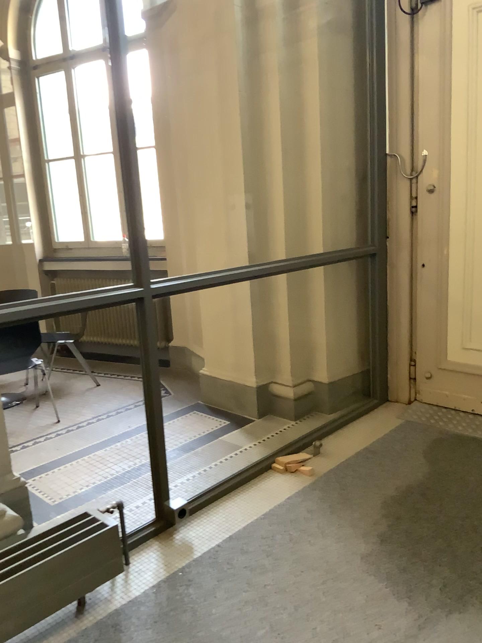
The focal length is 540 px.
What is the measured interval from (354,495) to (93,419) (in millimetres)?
2096

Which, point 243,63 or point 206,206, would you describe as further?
point 206,206

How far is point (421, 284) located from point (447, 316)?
0.28 meters

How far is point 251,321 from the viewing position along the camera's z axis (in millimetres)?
3740

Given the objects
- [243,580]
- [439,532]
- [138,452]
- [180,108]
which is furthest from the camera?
[180,108]

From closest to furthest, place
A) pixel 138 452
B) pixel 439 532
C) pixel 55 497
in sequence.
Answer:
pixel 439 532, pixel 55 497, pixel 138 452

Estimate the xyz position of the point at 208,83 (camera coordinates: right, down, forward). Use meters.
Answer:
(-0.22, -1.58, 3.58)

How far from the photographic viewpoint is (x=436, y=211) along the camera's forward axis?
351cm

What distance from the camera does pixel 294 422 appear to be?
145 inches

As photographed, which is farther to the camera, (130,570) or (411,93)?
(411,93)

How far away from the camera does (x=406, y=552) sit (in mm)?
2248

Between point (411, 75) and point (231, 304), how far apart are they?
1916 mm

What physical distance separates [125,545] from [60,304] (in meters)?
1.10

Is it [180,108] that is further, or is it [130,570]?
[180,108]

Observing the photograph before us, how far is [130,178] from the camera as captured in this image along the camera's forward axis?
2176mm

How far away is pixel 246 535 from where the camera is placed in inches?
96.0

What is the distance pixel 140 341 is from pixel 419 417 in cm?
216

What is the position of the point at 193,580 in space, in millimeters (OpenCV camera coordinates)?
(-196, 1051, 2162)

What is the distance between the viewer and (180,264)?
4.82 m

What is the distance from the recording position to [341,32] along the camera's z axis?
11.5 feet

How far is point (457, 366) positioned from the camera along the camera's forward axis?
142 inches

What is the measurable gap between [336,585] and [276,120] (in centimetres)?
276

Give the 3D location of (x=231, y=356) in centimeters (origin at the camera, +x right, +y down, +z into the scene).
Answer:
(-8, 27, 395)
